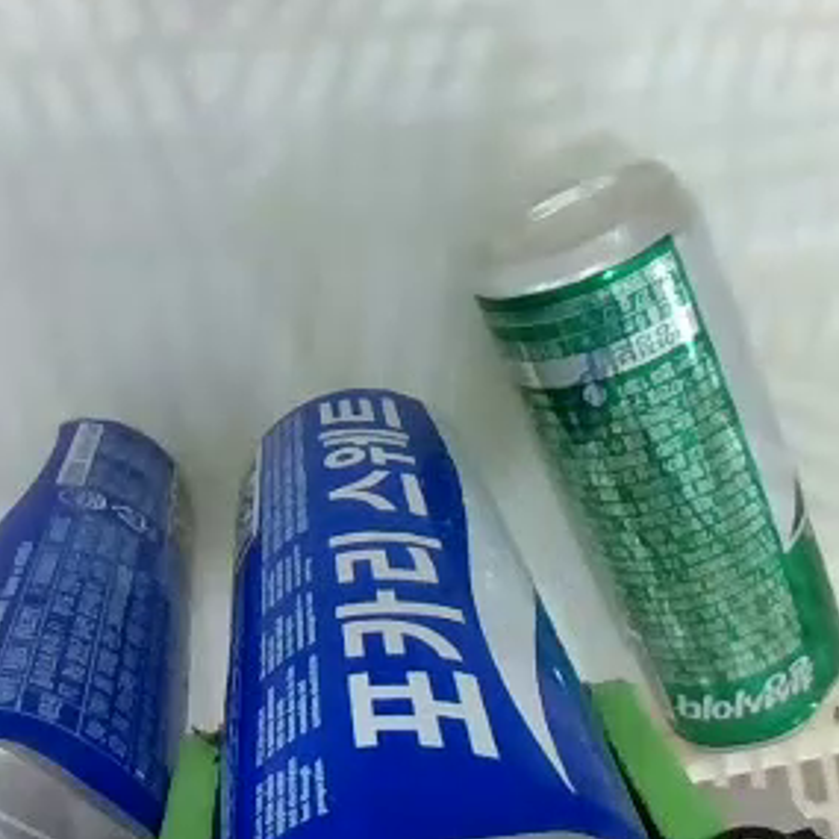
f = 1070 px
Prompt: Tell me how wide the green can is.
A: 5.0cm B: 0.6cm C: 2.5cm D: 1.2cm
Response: A: 5.0cm

